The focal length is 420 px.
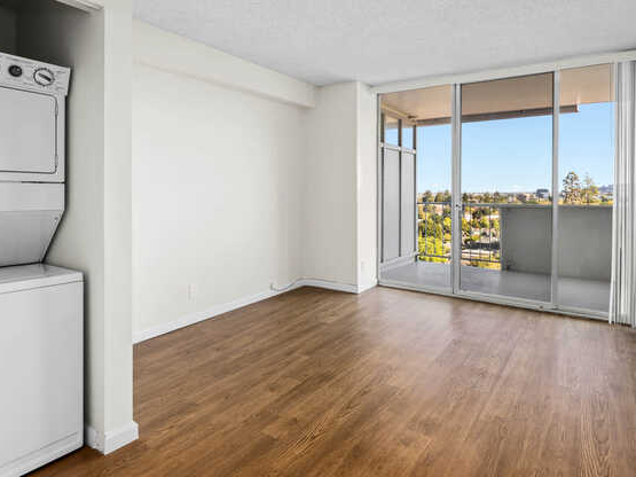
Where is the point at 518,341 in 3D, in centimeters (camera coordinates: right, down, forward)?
(160, 82, 330)

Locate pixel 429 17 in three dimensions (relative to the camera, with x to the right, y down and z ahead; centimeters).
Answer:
(81, -160, 303)

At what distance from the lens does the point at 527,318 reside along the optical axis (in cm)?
390

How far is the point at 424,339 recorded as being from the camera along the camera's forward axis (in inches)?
132

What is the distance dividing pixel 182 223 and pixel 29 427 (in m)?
2.17

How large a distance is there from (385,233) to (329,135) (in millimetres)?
1382

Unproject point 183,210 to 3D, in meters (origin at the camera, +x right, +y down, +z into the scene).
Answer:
(-1.17, -0.25, 3.79)

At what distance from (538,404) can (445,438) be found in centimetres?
69

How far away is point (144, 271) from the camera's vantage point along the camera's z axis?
3472 mm

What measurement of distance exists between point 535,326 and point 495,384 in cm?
139

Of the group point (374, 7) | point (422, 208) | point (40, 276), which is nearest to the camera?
point (40, 276)

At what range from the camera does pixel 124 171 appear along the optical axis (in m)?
1.98

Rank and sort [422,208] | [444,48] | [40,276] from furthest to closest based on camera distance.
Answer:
[422,208] > [444,48] > [40,276]

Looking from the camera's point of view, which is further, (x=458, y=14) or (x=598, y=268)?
(x=598, y=268)

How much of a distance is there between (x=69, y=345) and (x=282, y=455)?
1.06 meters

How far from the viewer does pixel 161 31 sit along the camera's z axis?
3.37 meters

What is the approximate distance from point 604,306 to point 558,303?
1.27ft

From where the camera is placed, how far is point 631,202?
11.6 feet

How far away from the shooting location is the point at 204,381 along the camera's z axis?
8.84 ft

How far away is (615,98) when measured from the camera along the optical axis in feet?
11.9

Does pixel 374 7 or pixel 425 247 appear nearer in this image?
pixel 374 7

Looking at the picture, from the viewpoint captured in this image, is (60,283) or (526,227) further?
(526,227)

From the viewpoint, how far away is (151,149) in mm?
3479
